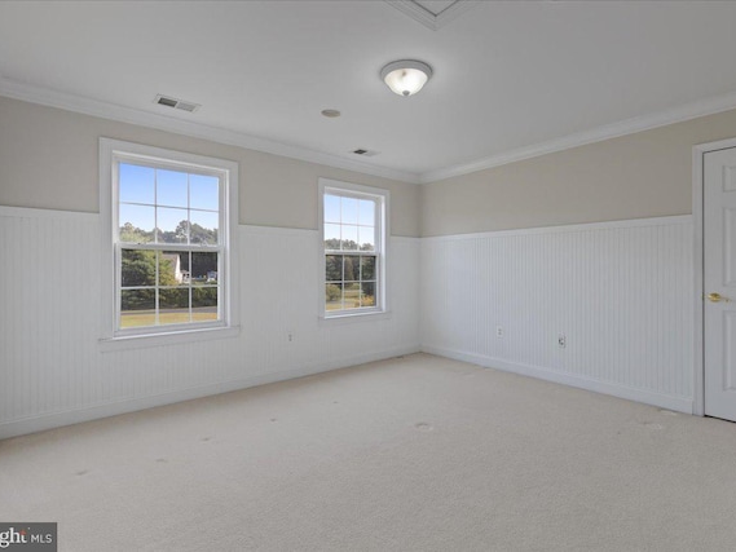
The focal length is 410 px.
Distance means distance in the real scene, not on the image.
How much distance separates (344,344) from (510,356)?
203cm

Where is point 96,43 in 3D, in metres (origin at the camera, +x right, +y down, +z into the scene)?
(-1.69, -1.45, 2.62)

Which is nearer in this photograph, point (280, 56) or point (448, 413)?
point (280, 56)

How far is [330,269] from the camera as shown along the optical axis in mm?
5183

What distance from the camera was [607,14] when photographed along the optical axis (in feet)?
7.35

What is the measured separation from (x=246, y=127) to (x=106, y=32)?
162 centimetres

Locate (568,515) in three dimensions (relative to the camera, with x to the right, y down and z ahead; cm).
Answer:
(102, 122, 206)

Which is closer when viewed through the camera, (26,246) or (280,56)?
(280,56)

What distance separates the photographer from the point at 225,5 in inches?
88.3

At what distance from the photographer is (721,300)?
3.29 metres

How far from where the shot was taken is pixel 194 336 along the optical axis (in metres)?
4.03

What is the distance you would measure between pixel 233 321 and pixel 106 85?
7.48 ft

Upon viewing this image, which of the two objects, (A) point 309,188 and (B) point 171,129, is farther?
(A) point 309,188

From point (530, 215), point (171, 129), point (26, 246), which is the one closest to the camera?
point (26, 246)

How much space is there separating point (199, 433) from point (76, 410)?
1.12 meters

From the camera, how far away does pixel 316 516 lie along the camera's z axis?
2100 mm

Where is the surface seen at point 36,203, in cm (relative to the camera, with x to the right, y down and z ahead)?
(-256, -56, 326)

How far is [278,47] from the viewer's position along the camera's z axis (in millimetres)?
2630

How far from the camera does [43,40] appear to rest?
8.50 feet

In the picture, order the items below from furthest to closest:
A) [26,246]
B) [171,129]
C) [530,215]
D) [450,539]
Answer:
[530,215] > [171,129] > [26,246] > [450,539]

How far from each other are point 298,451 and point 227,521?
2.61 feet

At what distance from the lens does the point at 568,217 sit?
14.2 ft

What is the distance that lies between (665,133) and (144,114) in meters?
4.65
